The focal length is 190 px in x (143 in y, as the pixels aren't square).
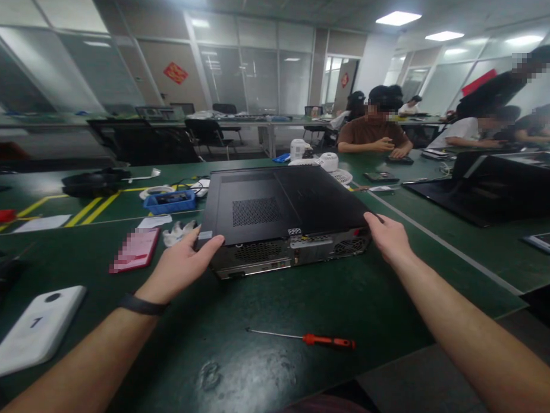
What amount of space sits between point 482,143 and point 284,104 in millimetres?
7050

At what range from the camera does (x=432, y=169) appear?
101.5 cm

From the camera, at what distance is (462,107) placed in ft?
5.44

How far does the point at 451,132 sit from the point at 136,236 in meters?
2.38

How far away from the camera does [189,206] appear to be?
0.69 m

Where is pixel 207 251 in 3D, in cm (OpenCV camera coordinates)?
(-10.4, 9.5, 31.2)

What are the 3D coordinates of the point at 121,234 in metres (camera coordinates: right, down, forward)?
(-0.450, 0.112, 0.620)

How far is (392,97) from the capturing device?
1110 millimetres

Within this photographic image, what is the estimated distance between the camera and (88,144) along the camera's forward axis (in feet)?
7.53

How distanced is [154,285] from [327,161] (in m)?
0.76

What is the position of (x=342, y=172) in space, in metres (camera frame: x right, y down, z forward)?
(0.310, -0.206, 0.828)

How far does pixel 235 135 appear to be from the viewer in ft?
14.64

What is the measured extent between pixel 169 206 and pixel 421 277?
713mm

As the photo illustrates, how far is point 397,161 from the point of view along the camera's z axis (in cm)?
115.0

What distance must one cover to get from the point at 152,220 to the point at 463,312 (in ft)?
2.58

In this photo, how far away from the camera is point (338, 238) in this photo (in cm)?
39.3

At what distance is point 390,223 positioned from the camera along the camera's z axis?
0.36 m
